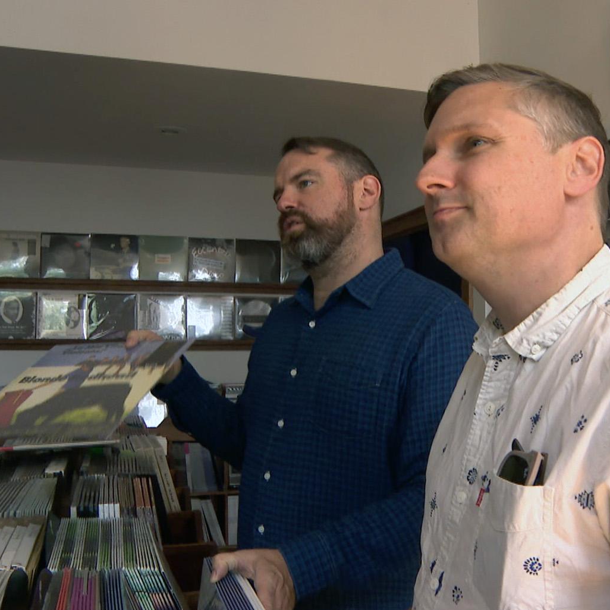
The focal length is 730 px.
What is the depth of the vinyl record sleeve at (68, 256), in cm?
468.0
